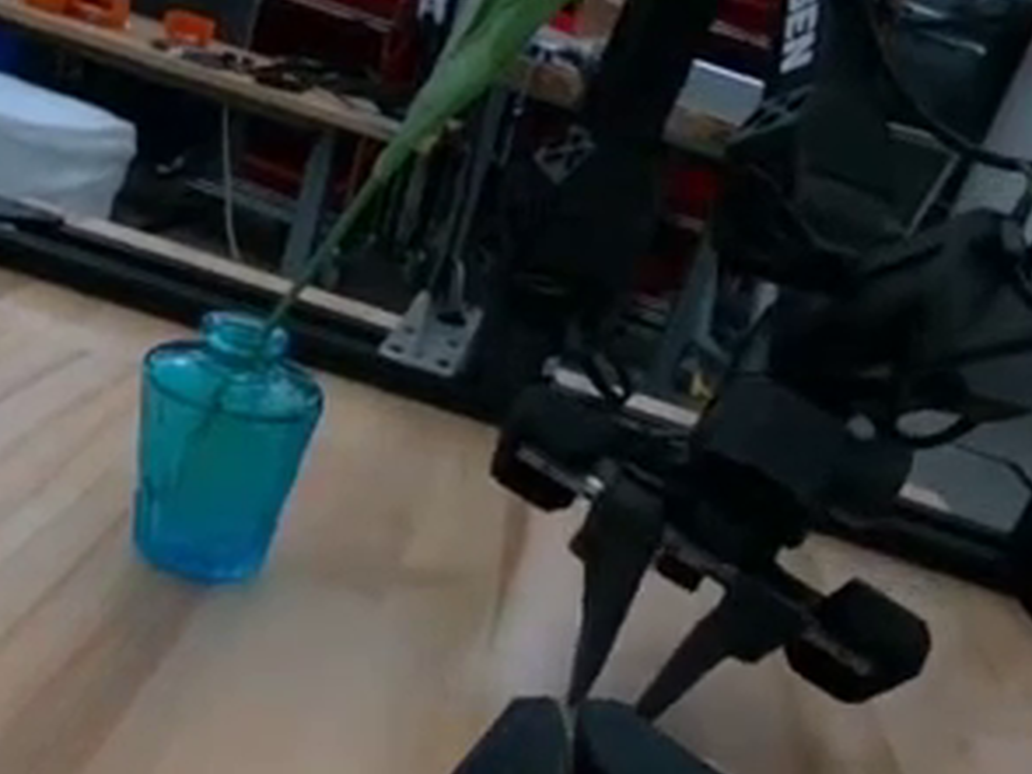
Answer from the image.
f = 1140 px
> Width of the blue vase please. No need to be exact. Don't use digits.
fifty-nine millimetres
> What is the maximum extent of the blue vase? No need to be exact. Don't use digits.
one hundred three millimetres
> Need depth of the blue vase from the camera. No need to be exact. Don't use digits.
four hundred ten millimetres
